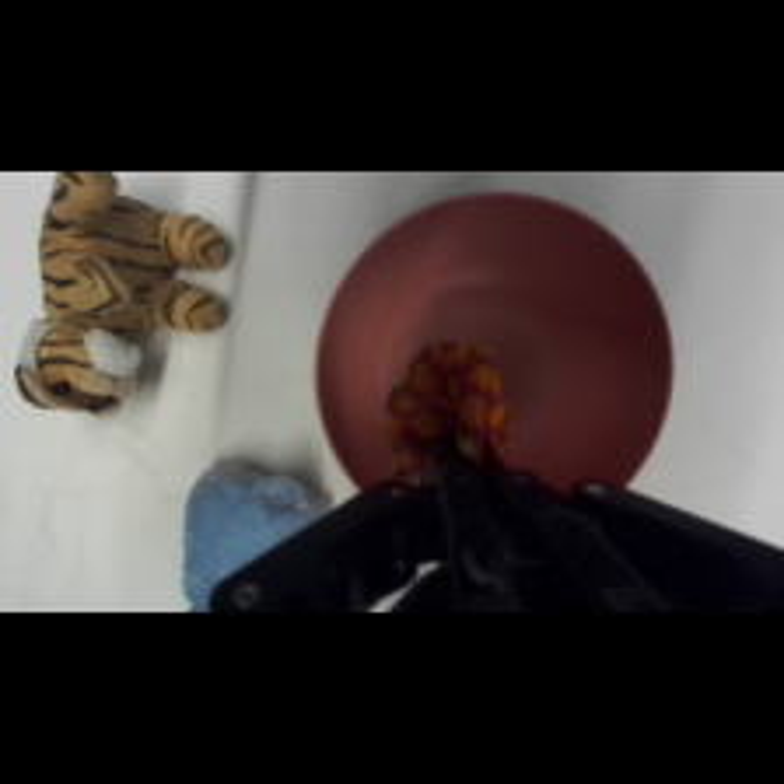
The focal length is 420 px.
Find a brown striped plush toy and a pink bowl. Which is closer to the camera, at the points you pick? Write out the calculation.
Brown striped plush toy: pixel (110, 264), depth ≈ 20.3 cm
Pink bowl: pixel (575, 330), depth ≈ 23.9 cm
Compare the depths: 20.3 < 23.9
Closer: brown striped plush toy
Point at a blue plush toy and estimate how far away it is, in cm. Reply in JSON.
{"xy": [236, 516], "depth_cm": 22.5}
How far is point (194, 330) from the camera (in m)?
0.252
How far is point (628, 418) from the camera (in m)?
0.217
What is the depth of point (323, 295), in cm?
26.6
